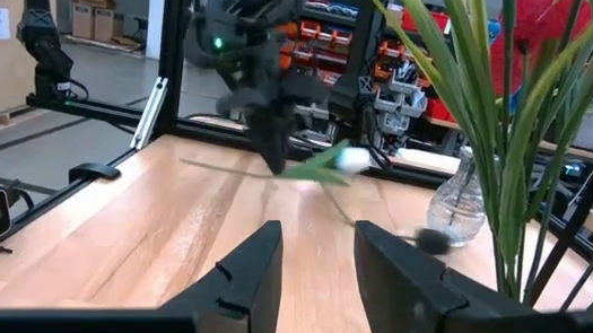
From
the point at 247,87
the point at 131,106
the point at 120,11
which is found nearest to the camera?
the point at 247,87

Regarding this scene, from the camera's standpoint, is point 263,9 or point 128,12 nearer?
point 263,9

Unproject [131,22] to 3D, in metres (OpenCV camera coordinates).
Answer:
(-2.298, -2.011, 5.012)

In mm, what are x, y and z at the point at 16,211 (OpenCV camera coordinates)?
(-292, 47, 366)

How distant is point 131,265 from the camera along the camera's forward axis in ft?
1.098

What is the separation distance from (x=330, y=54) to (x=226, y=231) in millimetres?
2186

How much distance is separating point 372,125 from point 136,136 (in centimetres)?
43.2

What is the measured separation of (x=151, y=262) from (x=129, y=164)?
0.816 feet

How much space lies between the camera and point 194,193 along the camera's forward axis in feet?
1.635

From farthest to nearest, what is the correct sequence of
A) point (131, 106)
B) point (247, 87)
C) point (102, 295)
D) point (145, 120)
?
point (131, 106)
point (145, 120)
point (247, 87)
point (102, 295)

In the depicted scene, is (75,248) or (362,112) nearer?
(75,248)

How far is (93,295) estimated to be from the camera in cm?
29.1

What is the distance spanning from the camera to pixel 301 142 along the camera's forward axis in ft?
2.428

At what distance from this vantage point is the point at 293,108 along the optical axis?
0.497 m

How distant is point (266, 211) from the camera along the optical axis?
497 mm

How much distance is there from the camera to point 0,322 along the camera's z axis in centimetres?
3.4

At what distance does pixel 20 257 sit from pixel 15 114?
3107mm

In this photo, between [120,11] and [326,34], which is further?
[120,11]

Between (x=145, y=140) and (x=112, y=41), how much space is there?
5301 millimetres

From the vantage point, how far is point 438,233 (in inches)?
19.58

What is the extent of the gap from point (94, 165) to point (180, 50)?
276mm

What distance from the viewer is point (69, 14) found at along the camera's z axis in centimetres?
491.1

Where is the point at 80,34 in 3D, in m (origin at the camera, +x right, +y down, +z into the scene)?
(-3.013, -1.845, 4.986)
